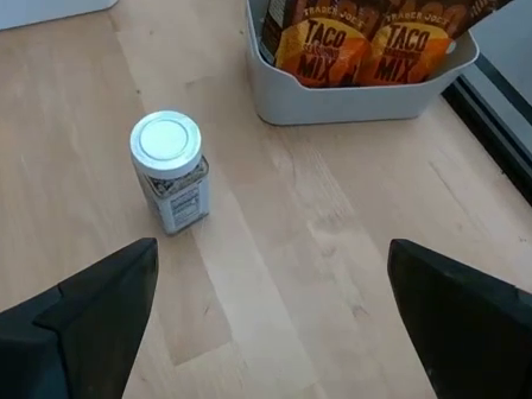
<question>If this image were shown on a transparent display and viewed from its back, is the white-capped jar to the left or right of the packet at (x=321, y=29)?</question>
<answer>Right</answer>
<question>From the camera's view, does the white-capped jar add to the count of things on the gripper's left side?</question>
<answer>Yes</answer>
<question>If a divider were set up midway between the white cap at (x=165, y=138) and the packet at (x=321, y=29), which compartment would the white cap at (x=165, y=138) end up in, from the camera's view: right or left?</question>
<answer>Left</answer>
<question>If this image is rotated 90 degrees counterclockwise, would the white cap at (x=165, y=138) end up below or above the gripper?</question>
<answer>Below</answer>
